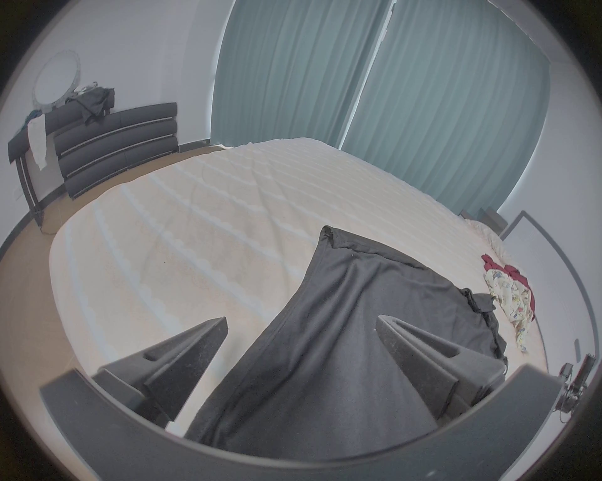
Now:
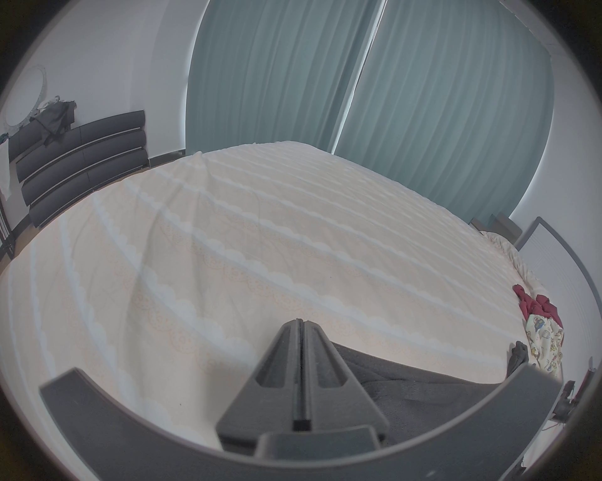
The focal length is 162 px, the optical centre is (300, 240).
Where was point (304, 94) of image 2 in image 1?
[318, 98]
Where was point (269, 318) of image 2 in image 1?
[311, 204]
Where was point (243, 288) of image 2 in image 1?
[300, 196]
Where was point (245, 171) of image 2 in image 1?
[285, 157]
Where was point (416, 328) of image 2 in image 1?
[373, 223]
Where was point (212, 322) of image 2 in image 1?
[291, 202]
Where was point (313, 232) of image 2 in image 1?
[325, 186]
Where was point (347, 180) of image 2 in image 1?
[348, 167]
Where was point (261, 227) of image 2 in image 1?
[302, 181]
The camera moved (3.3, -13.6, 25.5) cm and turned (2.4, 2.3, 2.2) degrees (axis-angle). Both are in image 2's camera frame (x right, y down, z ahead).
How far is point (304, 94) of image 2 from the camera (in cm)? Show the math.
In image 1: (318, 98)
Lens distortion: too large to triangulate
Estimated depth ≈ 93.9 cm
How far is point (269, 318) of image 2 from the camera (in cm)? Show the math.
In image 1: (311, 204)
Lens distortion: small
With the camera's turn undone = (311, 204) rotated by (-2.4, -2.3, -2.2) degrees = (303, 211)
Disparity in y = 211 − 318 = -107 px
Pixels from centre = 211 − 240 = -29 px
Depth = (focal length × move down − pixels from centre × move ahead) ÷ disparity = (162 × (-13.6) − (-29) × 25.5) ÷ (-107) = (-2203.2 − (-739.5)) ÷ (-107) = -1463.7 ÷ (-107) = 13.7 cm
